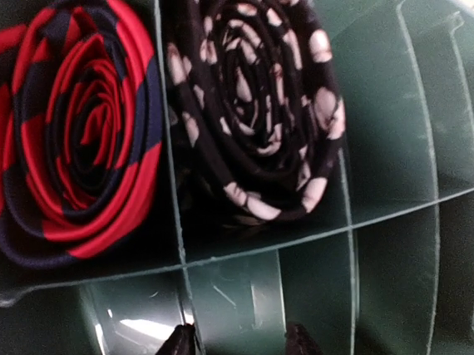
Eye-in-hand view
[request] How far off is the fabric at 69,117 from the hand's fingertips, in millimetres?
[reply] Distance is 100 millimetres.
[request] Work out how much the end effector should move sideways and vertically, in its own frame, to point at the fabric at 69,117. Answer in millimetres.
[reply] The gripper should go 61 millimetres left and 74 millimetres up.
